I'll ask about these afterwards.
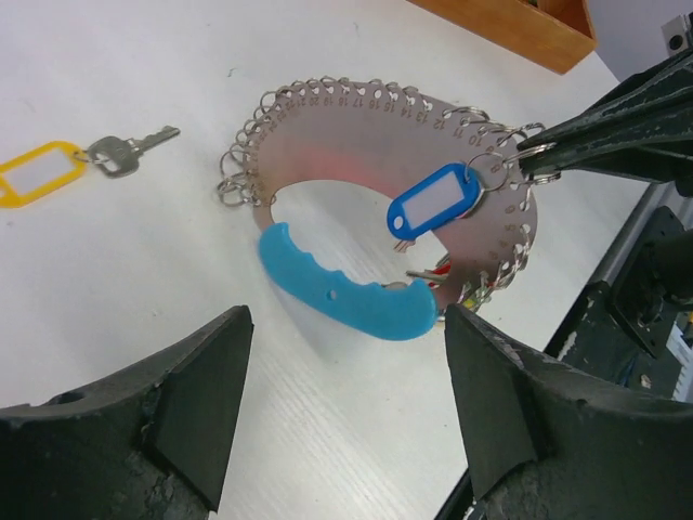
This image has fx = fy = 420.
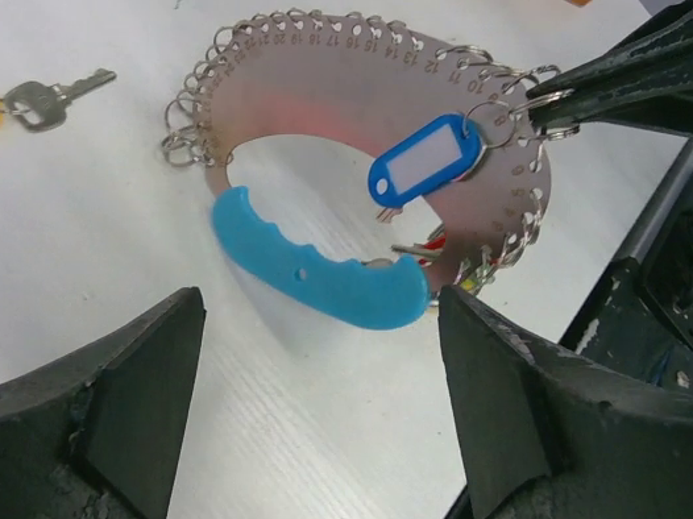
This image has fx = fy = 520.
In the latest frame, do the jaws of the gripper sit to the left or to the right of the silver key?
Right.
